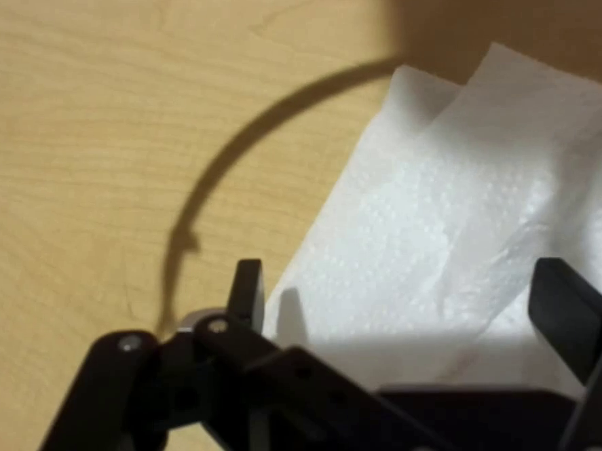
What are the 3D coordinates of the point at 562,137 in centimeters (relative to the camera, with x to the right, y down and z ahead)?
(9.6, -3.2, 18.2)

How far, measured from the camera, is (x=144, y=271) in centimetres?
26.5

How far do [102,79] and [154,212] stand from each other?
9.7cm

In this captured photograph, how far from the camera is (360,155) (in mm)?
216

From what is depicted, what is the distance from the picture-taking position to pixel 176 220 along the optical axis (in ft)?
0.850

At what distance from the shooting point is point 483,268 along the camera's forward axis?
0.613 feet

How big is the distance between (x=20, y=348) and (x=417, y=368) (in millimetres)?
241

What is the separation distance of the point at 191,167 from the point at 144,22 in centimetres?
9.9

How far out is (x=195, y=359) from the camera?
11.2 cm

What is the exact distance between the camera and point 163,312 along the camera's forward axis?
0.254m

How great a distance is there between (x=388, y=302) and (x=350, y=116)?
0.083 m

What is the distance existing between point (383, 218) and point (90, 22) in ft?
0.761

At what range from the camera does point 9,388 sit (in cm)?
30.1

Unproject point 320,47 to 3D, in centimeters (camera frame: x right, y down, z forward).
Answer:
(0.9, -8.4, 23.4)

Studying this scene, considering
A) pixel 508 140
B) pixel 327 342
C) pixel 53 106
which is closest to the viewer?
pixel 508 140

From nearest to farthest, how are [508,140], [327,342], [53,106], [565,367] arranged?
[565,367] → [508,140] → [327,342] → [53,106]

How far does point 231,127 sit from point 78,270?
0.125 meters

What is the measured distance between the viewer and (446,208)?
19.6cm

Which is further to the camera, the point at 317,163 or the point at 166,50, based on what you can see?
the point at 166,50

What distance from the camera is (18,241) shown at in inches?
12.50

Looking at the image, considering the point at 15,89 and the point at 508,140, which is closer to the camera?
the point at 508,140

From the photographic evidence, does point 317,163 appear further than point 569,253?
Yes

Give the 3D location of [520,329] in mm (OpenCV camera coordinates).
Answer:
(79, 38, 178)
